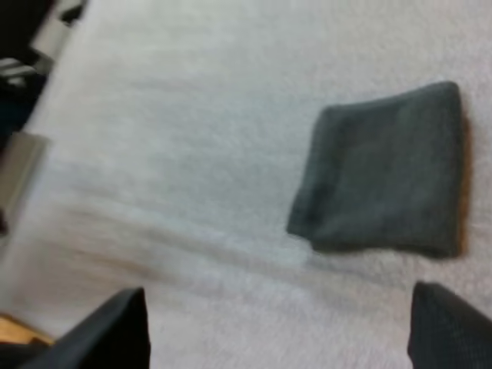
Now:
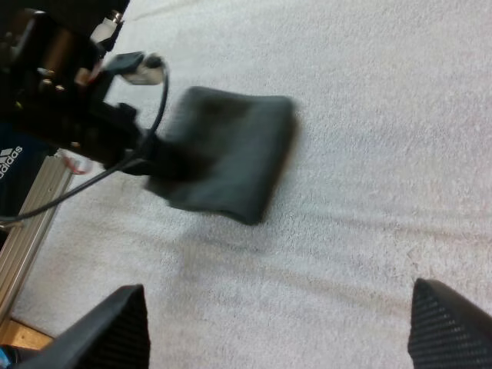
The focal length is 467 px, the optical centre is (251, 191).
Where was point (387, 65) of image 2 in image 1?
[376, 48]
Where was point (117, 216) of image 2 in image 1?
[92, 200]
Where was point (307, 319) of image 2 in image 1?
[291, 311]
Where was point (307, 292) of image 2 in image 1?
[291, 283]
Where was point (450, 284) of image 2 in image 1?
[438, 278]
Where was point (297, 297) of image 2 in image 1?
[281, 289]
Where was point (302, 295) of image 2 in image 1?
[286, 287]
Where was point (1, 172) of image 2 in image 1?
out of view
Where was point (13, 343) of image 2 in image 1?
out of view
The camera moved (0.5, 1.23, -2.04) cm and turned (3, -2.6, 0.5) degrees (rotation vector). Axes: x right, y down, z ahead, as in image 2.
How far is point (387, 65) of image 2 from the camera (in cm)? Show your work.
In image 1: (376, 48)
Lens distortion: small
Corrected for the turn = (376, 48) rotated by (-3, 2.6, -0.5) degrees = (396, 71)
Shift in x = 396 - 387 = 9 px, too small to triangulate
Depth ≈ 52.6 cm
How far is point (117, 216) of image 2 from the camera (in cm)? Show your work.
In image 1: (92, 200)
Lens distortion: small
Corrected for the turn = (92, 200) rotated by (-3, 2.6, -0.5) degrees = (115, 225)
Shift in y = 225 - 216 = 9 px, too small to triangulate
Depth ≈ 65.6 cm
